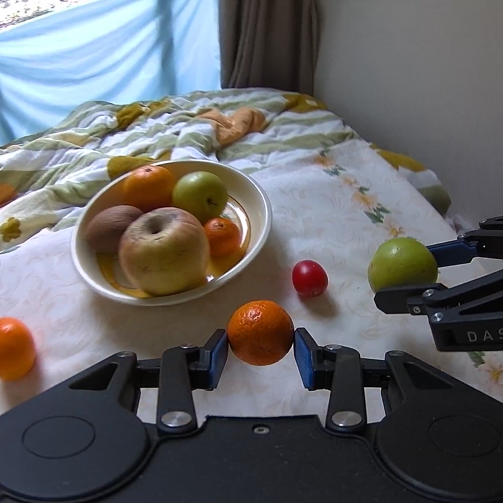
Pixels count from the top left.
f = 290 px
1. relative to the flowery cloth at 339,217, is the mandarin left or right in the picture?
Left
2. Along the horizontal axis of the image, is the cream bowl at 261,217 left or right of the flowery cloth at 339,217?
Left
3. Which way, closer to the camera or farther from it, must the mandarin be carried to arrive at the flowery cloth at 339,217?
Farther
4. Which direction on screen, down or up, brings the cream bowl at 261,217 to the mandarin?
Down
5. Can you tell me if the little red fruit at 310,278 is narrow enough for a gripper that opens to 0.062 metres?
Yes
6. Is the mandarin a place that the little red fruit at 310,278 reaches by moving closer to the camera or farther from the camera?
Closer
